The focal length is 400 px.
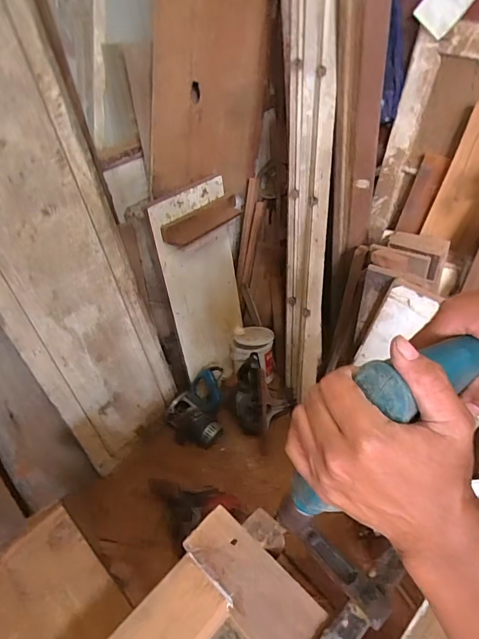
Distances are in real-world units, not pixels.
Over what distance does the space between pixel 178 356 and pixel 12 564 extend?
1.248m

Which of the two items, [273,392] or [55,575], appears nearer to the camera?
[55,575]

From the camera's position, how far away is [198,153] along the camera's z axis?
5.723 ft

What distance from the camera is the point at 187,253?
140.6 cm

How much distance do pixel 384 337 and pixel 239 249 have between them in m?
0.762

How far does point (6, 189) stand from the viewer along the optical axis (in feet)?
3.116

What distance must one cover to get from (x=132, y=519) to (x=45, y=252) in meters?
0.871

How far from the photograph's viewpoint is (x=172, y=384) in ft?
5.410

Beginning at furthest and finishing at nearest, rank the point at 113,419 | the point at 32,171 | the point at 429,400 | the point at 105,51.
the point at 113,419
the point at 105,51
the point at 32,171
the point at 429,400

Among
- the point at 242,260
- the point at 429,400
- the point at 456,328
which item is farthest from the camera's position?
the point at 242,260

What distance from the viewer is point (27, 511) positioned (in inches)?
49.06

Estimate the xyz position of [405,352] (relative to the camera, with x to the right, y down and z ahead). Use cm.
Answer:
(10.4, 2.0, 24.8)

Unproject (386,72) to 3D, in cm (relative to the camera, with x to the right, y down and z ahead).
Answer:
(49.0, -82.1, 129.9)

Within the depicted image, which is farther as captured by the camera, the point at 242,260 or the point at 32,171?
the point at 242,260

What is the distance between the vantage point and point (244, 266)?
5.882 ft

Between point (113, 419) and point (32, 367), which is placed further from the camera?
point (113, 419)

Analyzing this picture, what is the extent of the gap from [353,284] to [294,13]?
38.17 inches

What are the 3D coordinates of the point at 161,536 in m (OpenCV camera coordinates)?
(-0.250, 0.696, 1.304)

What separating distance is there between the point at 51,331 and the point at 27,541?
675 mm

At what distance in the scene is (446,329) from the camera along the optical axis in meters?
0.301

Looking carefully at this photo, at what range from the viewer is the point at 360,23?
1.330 metres

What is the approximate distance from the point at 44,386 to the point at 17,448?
212mm

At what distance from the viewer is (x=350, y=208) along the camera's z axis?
1.587m
